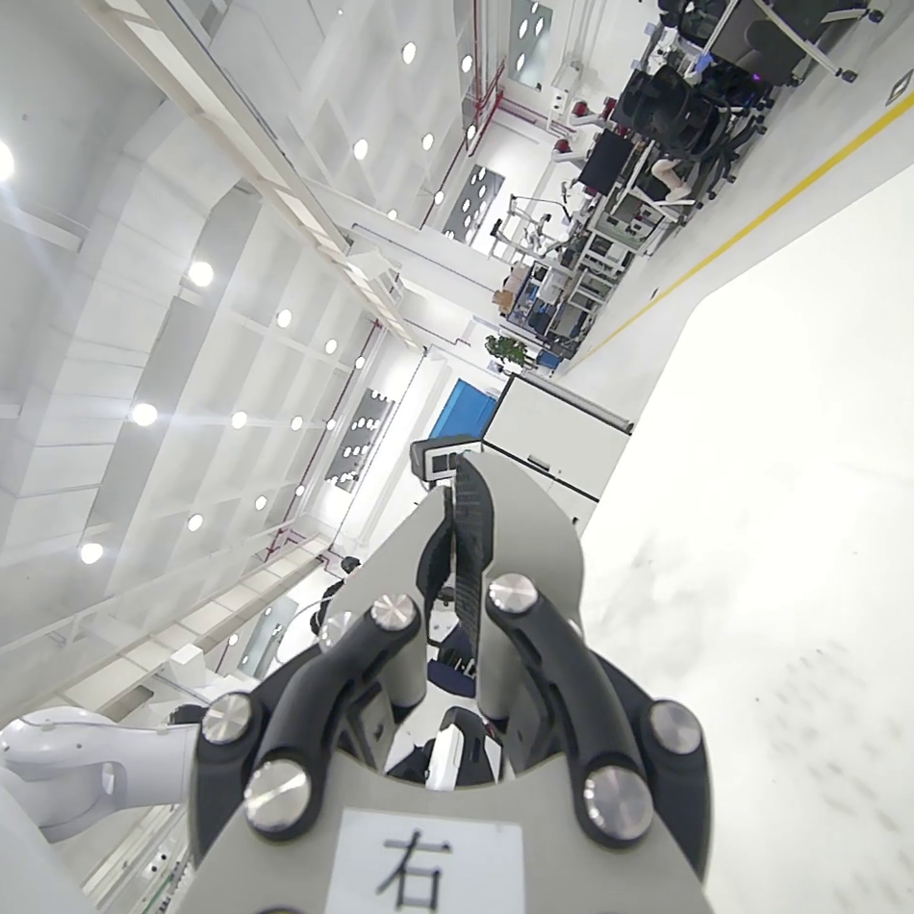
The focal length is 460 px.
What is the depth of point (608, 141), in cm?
414.2
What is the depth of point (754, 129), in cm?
335.6
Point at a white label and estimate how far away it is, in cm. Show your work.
Pixel: (406, 873)
Opposite edges: (333, 866), (523, 884)
Size in pixels = sqrt((523 - 333)^2 + (884 - 866)^2) = 191 px
Physical size: about 2.4 cm
Distance = focal length * physical size / size in pixels = 460 * 2.4 / 191 = 5.8 cm
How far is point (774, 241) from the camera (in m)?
2.285
